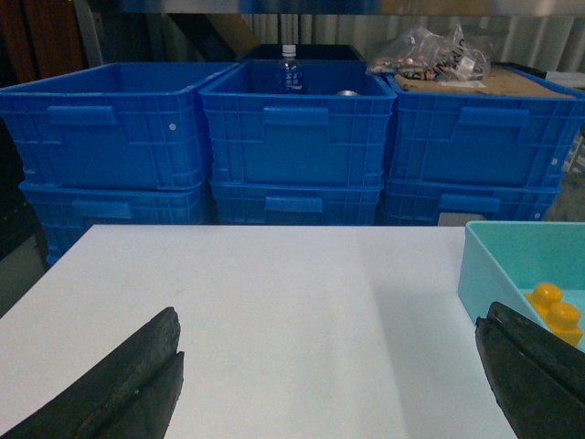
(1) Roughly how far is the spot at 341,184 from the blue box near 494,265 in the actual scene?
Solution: 32.9 centimeters
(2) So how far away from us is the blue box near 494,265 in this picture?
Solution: 37.2 centimeters
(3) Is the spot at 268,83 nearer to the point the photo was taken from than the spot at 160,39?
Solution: Yes
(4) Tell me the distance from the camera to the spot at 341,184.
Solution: 65.4 centimeters
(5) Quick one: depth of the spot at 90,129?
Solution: 57.3 centimeters
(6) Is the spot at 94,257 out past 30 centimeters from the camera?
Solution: Yes
